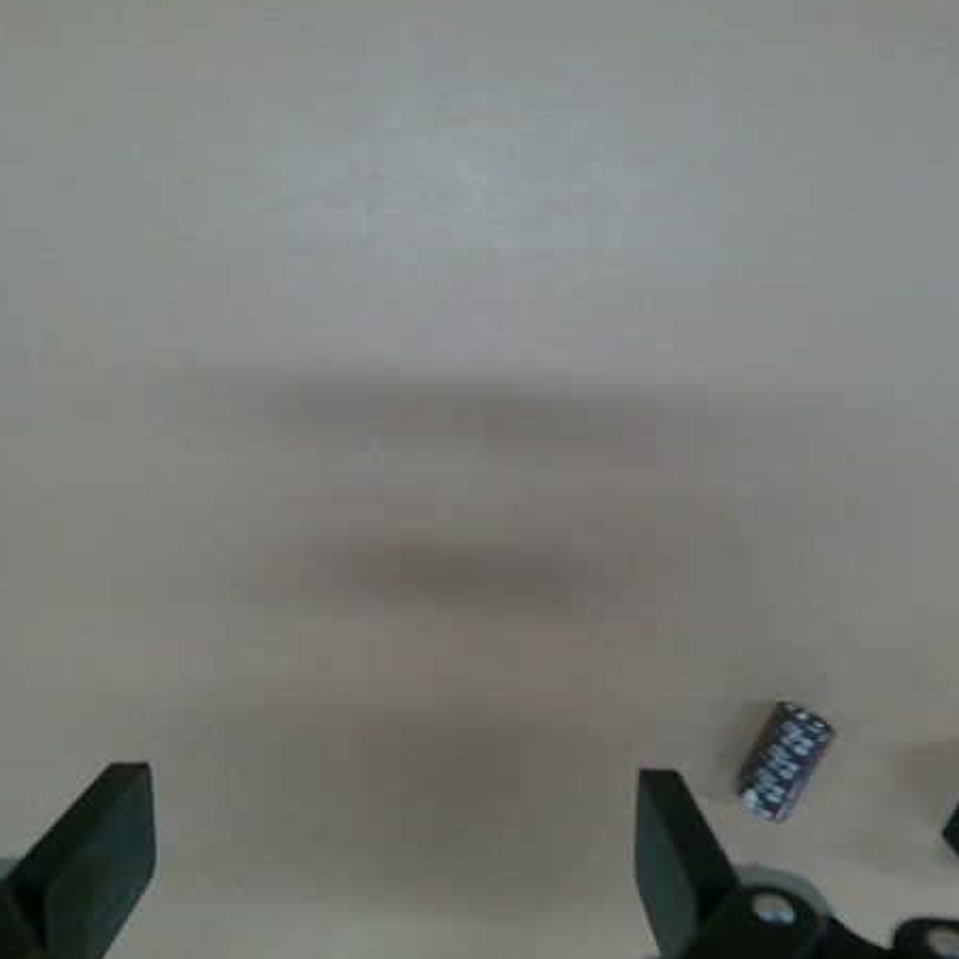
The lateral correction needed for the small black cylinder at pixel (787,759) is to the right.
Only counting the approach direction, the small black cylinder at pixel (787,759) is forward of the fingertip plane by 11.0 in.
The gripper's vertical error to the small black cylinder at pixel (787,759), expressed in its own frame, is 4.9 in down.
